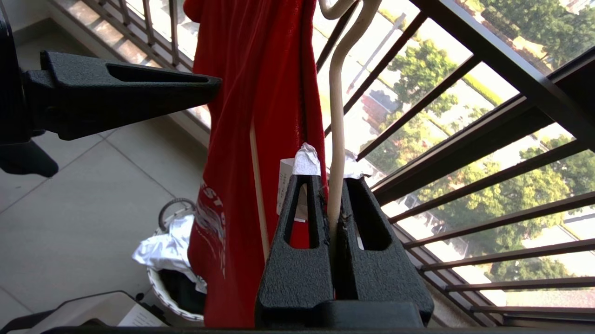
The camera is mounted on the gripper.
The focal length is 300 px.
Nearer to camera: the spot at (115, 54), or the spot at (150, 311)?
The spot at (150, 311).
Length of the straight line joining the spot at (150, 311) and the spot at (115, 54)?
1077 millimetres.
